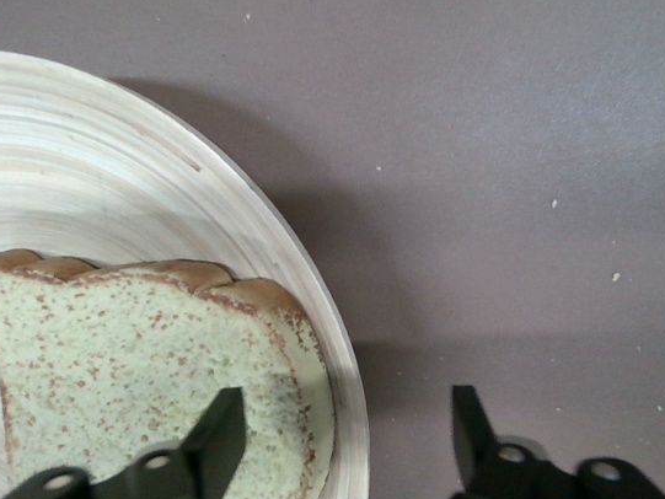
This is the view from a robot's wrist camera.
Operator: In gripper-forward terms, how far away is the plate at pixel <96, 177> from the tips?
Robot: 1.3 inches.
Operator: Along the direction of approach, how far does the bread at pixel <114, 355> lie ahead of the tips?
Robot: 0.3 inches.
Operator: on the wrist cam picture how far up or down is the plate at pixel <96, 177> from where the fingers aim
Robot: Up 3.1 inches.
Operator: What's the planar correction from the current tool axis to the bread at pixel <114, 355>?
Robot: Left 3.3 inches and up 0.6 inches.
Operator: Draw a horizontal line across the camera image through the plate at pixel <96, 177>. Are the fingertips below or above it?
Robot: Below.
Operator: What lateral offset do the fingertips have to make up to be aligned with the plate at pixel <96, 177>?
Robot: Left 4.0 inches.
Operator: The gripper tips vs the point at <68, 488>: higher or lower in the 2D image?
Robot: Higher.
